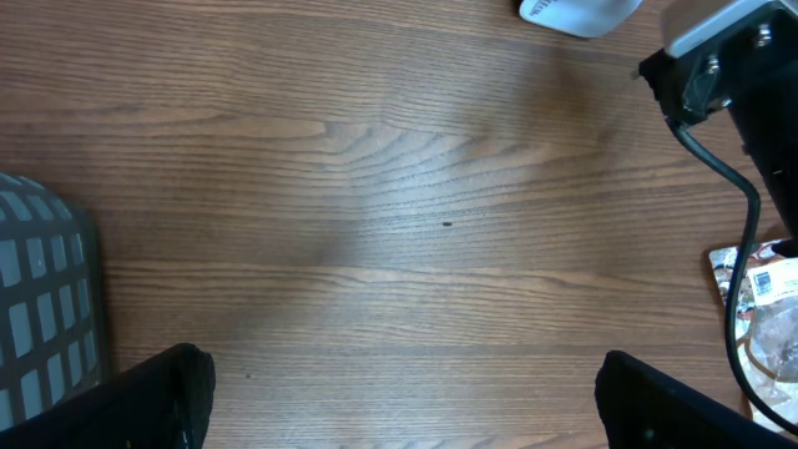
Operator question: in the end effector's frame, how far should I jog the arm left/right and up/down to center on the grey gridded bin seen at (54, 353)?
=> left: 7.9in, down: 3.8in
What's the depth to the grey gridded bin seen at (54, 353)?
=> 9.1in
